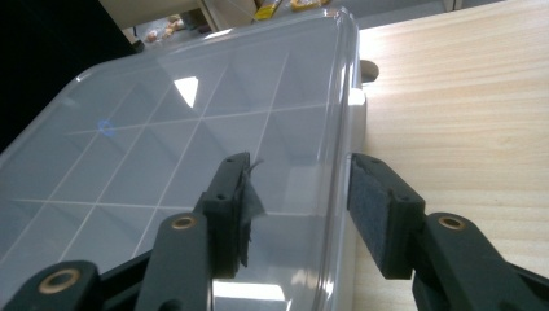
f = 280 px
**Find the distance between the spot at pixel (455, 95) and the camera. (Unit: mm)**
approx. 236 mm

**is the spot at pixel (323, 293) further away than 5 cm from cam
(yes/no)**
yes

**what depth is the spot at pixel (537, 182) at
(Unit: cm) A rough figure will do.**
approx. 18 cm

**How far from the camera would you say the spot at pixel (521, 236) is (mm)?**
approx. 162 mm

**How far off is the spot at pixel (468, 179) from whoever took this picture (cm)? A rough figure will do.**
approx. 19 cm

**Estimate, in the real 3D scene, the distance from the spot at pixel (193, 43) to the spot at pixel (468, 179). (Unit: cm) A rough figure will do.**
approx. 27 cm

